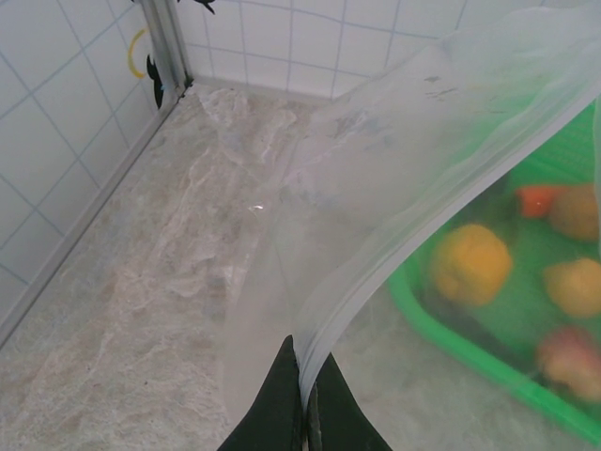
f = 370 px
What is the range offset of point <476, 305> behind point <320, 400>? I need it in cm. About 30.0 centimeters.
How far is point <205, 217> to point <476, 305>? I need it in cm. About 31.6 centimeters.
Distance of point <205, 217> from the lens? I need it in cm. About 44.9 centimeters.
